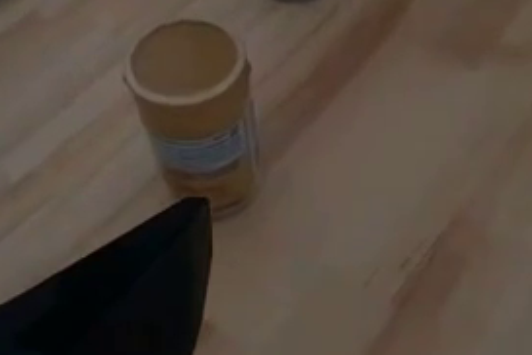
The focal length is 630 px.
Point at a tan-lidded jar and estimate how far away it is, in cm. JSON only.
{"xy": [190, 71], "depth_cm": 30.2}
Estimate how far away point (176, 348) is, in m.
0.088
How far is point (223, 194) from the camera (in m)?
0.354
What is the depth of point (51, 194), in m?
0.387
